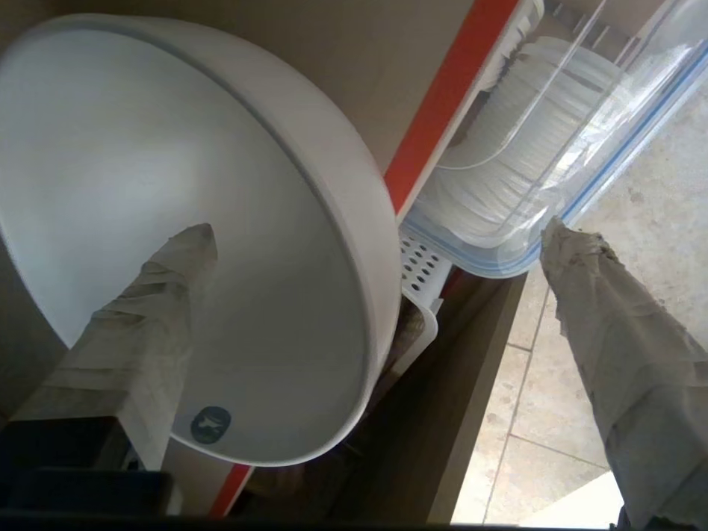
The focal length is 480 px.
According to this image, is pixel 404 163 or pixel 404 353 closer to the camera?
pixel 404 163

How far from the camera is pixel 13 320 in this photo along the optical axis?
1.056 feet

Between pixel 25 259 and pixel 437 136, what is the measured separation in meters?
0.129

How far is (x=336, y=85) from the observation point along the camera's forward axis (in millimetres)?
147

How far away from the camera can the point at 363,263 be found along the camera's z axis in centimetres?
9.4

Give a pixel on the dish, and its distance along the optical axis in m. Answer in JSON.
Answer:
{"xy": [163, 167], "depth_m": 0.154}

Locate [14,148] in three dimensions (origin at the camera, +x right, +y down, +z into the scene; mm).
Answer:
(-93, -32, 128)

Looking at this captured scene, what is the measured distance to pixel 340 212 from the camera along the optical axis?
0.091m

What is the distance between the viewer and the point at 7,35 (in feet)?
0.672

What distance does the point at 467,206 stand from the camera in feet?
1.192

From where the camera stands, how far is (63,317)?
15.3 cm

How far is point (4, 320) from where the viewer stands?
327 millimetres

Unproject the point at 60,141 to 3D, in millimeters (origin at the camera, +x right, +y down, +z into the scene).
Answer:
(-84, -36, 135)

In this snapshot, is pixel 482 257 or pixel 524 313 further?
pixel 524 313

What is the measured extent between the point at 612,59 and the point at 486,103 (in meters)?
0.079

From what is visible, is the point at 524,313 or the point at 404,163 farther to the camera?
the point at 524,313

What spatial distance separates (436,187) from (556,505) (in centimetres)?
75.1

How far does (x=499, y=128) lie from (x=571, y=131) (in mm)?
48
